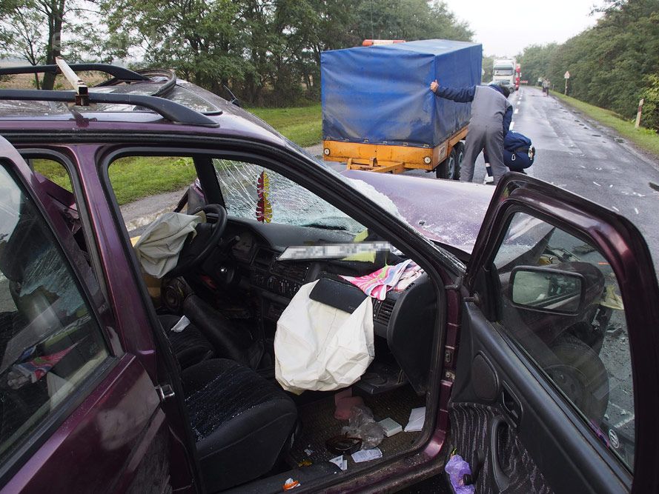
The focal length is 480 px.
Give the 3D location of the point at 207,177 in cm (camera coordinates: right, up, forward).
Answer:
(-89, 51, 354)

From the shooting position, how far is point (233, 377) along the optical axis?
2344mm

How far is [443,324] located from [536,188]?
0.73 m

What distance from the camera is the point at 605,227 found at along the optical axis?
1122 mm

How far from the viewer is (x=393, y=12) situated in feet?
120

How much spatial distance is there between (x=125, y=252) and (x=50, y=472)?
63cm

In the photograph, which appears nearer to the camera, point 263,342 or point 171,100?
point 171,100

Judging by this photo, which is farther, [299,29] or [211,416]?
[299,29]

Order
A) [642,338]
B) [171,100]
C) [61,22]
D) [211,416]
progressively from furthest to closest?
1. [61,22]
2. [211,416]
3. [171,100]
4. [642,338]

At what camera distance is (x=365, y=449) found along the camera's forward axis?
222cm

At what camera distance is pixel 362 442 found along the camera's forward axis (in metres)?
2.31

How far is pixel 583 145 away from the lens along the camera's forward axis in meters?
14.9

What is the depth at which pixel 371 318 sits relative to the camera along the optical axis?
2.17m

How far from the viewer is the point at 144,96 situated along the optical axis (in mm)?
1624

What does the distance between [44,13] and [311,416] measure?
14.4 metres

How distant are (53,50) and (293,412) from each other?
14310 mm

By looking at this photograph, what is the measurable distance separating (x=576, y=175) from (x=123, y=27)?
15.4m

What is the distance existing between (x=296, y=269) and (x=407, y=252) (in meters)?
0.93

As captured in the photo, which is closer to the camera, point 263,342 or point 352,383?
point 352,383

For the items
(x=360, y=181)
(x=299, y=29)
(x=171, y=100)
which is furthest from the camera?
(x=299, y=29)

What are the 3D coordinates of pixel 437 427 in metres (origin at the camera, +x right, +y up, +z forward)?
(0.47, -0.79, 2.09)

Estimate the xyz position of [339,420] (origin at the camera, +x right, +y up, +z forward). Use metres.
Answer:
(0.05, -0.93, 2.58)

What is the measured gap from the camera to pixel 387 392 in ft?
8.86
